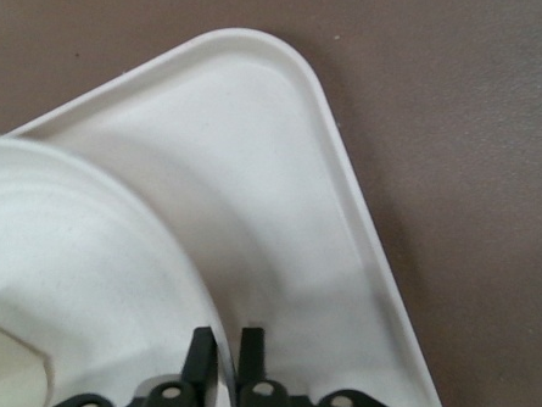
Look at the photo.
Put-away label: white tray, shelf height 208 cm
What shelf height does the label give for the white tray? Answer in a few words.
208 cm

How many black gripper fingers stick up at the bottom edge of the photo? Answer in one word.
Two

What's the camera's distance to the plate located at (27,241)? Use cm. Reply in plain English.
The plate located at (27,241) is at a depth of 18.2 centimetres.

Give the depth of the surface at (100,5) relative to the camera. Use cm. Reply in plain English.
The camera depth at the surface at (100,5) is 18.6 centimetres.

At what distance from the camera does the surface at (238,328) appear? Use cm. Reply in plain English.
From the look of it, the surface at (238,328) is 16.8 centimetres from the camera.

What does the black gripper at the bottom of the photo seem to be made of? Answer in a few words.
Black plastic

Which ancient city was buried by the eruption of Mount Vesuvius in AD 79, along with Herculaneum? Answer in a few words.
Pompeii

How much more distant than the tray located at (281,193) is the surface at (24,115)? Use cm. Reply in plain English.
The surface at (24,115) sits deeper in the scene than the tray located at (281,193), by 3.3 centimetres.

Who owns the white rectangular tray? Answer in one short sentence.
The photo can't tell me who owns the tray.

